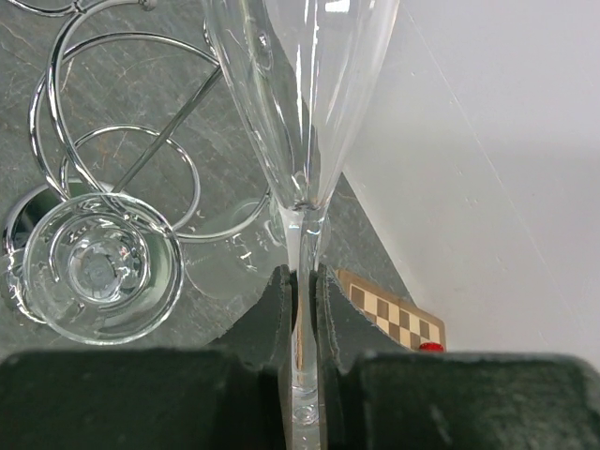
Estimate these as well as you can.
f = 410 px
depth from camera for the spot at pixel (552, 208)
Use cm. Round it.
About 60 centimetres from the camera.
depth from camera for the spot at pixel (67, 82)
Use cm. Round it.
About 46 centimetres from the camera.
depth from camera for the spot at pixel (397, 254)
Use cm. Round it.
About 78 centimetres from the camera.
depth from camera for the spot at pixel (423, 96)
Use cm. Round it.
About 65 centimetres from the camera.
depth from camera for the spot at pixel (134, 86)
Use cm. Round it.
About 52 centimetres from the camera.
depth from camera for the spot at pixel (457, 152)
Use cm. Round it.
About 65 centimetres from the camera.
